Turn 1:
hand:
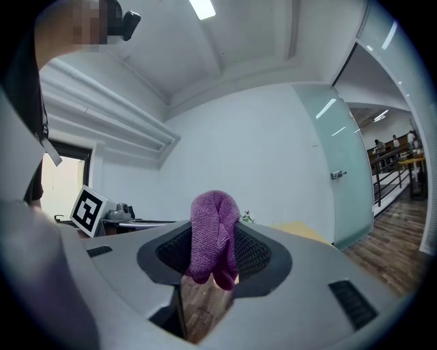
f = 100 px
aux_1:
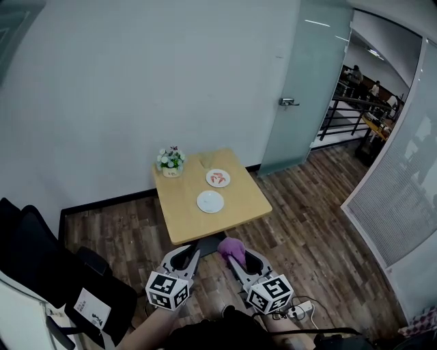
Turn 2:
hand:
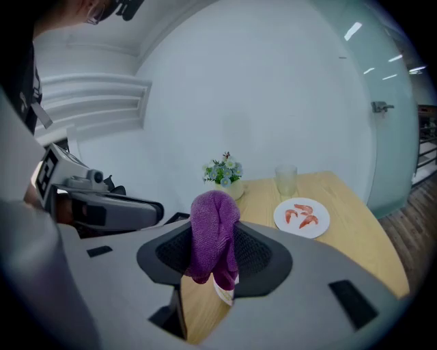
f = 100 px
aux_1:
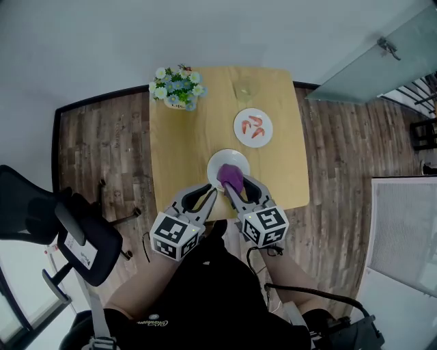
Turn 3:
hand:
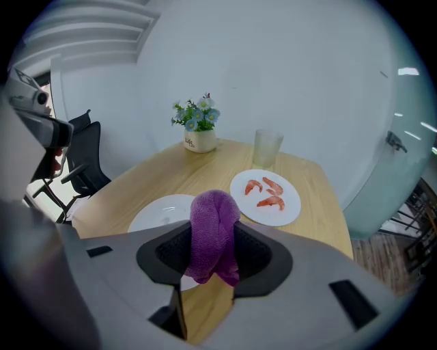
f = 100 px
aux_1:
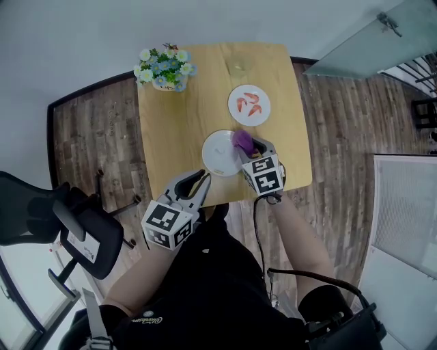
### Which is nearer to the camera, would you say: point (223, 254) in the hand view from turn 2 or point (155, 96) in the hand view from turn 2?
Point (223, 254) in the hand view from turn 2 sits closer.

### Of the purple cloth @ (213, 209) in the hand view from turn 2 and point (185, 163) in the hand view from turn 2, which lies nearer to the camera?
The purple cloth @ (213, 209) in the hand view from turn 2 sits closer.

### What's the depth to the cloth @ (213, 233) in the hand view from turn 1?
I'd say 0.10 m.

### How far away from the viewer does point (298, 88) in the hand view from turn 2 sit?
0.47 m, roughly.

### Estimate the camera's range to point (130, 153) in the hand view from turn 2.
The depth is 1.16 m.

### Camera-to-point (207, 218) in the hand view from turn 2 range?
About 0.10 m from the camera.

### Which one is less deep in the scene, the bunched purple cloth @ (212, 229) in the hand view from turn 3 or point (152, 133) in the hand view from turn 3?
The bunched purple cloth @ (212, 229) in the hand view from turn 3.

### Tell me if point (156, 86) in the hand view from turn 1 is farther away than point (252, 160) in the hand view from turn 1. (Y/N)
Y

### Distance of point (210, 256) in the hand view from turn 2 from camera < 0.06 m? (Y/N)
N

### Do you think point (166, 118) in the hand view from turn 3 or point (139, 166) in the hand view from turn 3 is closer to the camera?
Point (139, 166) in the hand view from turn 3, it seems.

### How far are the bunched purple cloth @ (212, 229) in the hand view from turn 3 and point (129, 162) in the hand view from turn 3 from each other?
Around 1.67 m, point to point.

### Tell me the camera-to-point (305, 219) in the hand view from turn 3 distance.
Roughly 0.15 m.

